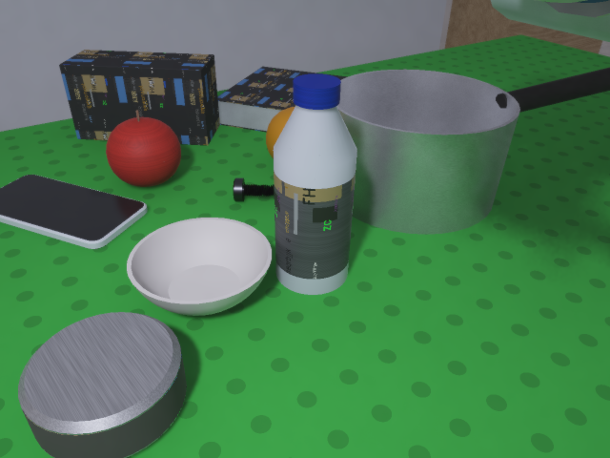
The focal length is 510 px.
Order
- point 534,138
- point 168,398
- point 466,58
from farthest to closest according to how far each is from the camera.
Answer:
point 466,58
point 534,138
point 168,398

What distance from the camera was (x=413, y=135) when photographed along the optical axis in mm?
397

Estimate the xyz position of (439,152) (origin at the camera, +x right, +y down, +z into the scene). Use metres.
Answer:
(0.107, -0.061, 0.402)

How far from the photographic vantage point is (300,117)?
1.053ft

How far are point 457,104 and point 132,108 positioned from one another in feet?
1.169

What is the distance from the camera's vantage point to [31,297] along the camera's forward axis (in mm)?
374

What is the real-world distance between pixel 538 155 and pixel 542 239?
0.182 meters

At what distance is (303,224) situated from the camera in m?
0.346

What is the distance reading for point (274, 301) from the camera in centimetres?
37.3

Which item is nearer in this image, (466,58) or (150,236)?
(150,236)

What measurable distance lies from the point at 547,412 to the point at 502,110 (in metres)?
0.290

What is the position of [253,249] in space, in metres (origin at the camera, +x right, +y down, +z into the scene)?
(-0.040, 0.016, 0.392)

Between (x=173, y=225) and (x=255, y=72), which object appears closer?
(x=173, y=225)

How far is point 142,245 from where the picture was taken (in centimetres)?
37.6

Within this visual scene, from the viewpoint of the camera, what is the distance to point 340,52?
1125mm

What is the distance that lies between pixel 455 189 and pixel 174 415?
0.915 ft

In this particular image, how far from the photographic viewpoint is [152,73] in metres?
0.552
